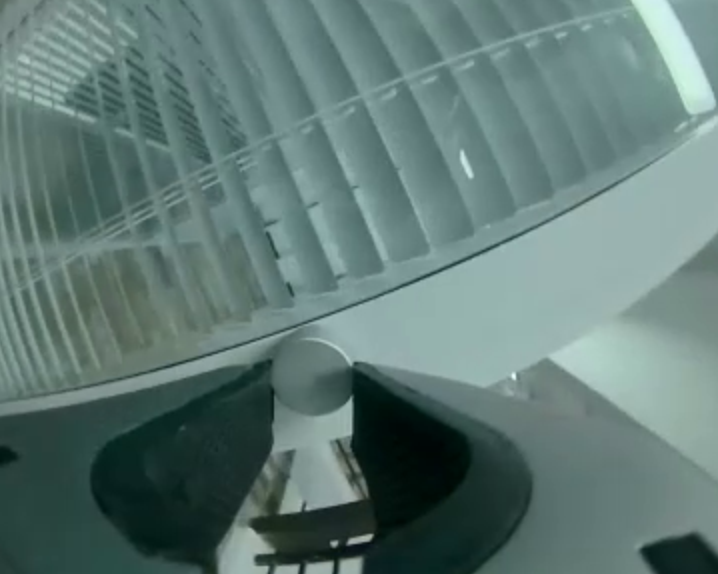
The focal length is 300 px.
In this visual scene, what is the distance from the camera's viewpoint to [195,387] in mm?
80

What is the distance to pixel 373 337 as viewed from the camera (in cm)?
12.2

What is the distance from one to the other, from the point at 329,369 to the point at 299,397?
1.6 centimetres

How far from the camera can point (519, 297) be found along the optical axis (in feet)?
0.403

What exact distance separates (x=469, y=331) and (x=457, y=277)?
0.023 metres

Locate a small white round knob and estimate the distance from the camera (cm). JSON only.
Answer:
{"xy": [311, 373], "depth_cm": 11.7}

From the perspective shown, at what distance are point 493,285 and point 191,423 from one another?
4.52 inches

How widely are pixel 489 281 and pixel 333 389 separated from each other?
7.5cm

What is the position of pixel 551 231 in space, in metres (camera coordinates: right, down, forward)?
(0.082, -0.020, 0.118)

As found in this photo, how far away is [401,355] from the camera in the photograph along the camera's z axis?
124 millimetres

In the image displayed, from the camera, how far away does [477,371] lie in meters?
0.135

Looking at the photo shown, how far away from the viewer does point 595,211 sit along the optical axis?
118 mm

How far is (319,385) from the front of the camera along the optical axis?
118 mm

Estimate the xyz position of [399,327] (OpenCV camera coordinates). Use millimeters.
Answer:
(16, 16, 122)

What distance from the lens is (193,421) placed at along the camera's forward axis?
7.1cm
